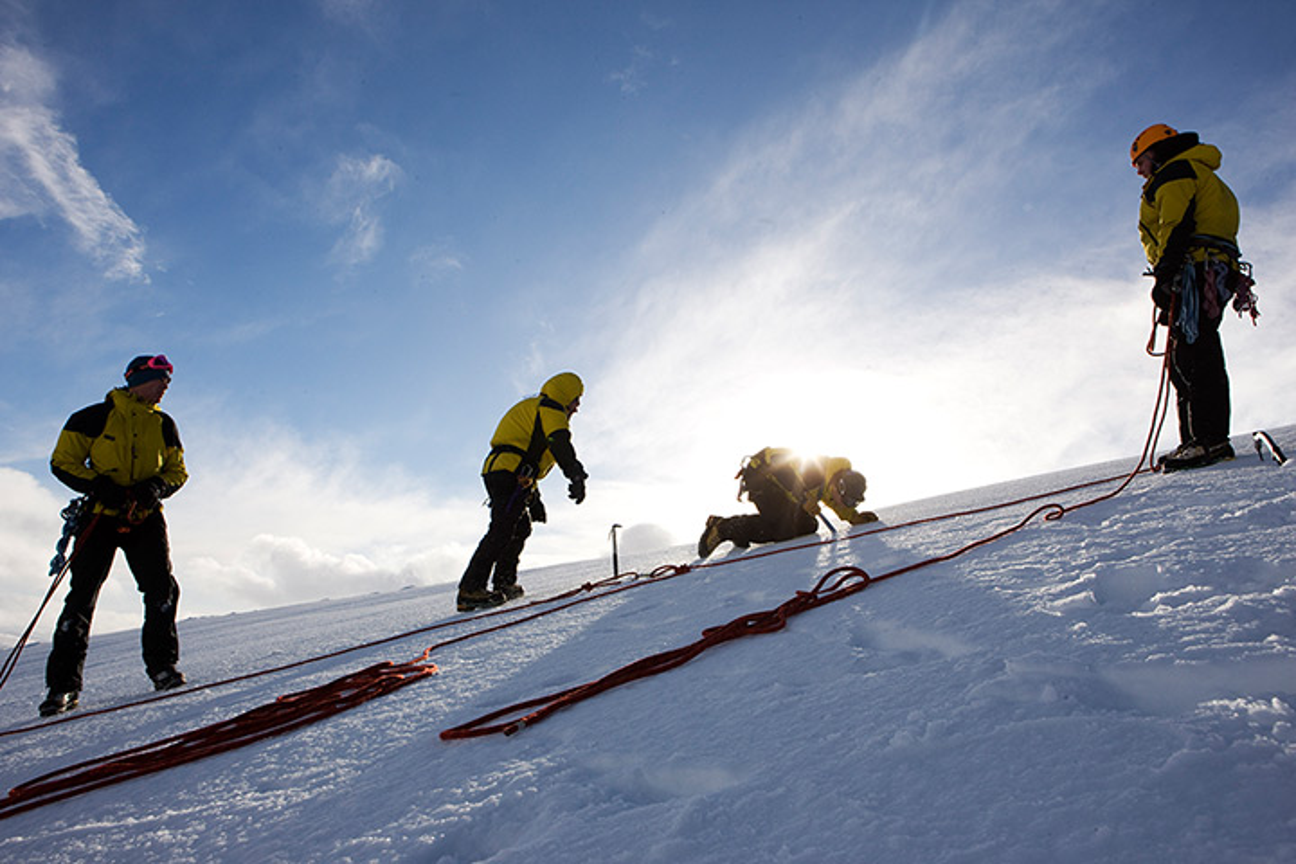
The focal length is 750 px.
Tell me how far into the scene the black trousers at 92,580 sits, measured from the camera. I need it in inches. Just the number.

143.9

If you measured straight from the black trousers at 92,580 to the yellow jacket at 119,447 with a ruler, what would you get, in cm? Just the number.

65.4

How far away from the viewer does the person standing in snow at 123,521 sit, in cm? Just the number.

369.8

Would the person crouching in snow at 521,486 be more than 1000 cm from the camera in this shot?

No

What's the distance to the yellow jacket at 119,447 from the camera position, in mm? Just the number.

3689

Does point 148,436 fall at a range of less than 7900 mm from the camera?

Yes

